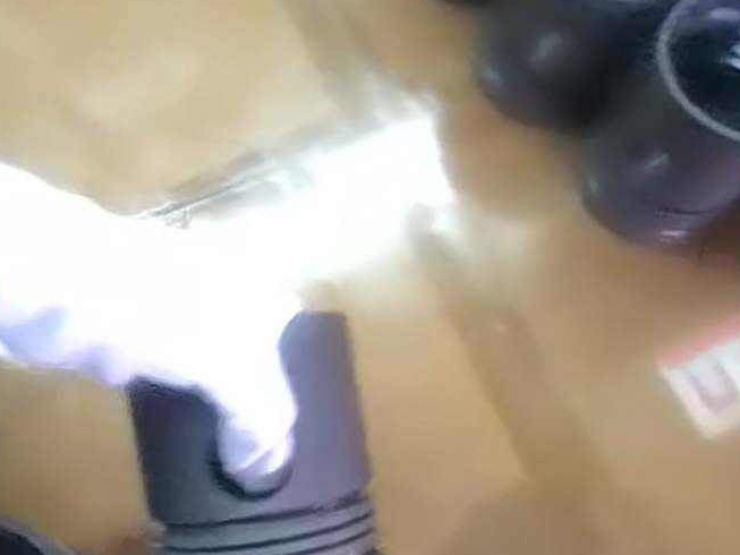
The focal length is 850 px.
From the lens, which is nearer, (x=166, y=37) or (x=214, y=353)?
(x=214, y=353)

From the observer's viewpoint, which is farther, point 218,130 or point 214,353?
point 218,130

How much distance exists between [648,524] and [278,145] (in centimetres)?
30.8

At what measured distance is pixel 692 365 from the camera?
20.54 inches

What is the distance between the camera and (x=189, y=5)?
57.8 centimetres

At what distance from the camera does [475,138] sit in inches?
22.13

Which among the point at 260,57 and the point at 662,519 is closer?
the point at 662,519

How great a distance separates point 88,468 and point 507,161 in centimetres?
41.9

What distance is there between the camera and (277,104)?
557 millimetres

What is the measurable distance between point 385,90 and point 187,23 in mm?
137

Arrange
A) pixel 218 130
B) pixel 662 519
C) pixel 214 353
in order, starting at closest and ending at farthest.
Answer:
pixel 214 353 < pixel 662 519 < pixel 218 130

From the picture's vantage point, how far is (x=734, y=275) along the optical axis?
55.7 cm

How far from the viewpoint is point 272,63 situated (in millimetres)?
571

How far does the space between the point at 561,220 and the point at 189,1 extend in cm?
27.7

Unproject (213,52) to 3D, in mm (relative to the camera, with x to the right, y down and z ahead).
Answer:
(-104, -143, 566)

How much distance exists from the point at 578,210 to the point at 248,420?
328 millimetres

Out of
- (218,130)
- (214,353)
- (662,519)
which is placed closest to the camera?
(214,353)

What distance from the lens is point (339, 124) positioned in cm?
55.7

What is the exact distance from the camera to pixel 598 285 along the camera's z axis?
527mm

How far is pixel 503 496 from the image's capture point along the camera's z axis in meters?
0.48

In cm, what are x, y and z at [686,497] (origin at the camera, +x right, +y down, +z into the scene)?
(17.2, 12.4, 49.3)

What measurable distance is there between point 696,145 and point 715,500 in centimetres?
19.3

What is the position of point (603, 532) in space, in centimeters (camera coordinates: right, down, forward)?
(12.7, 14.3, 48.1)
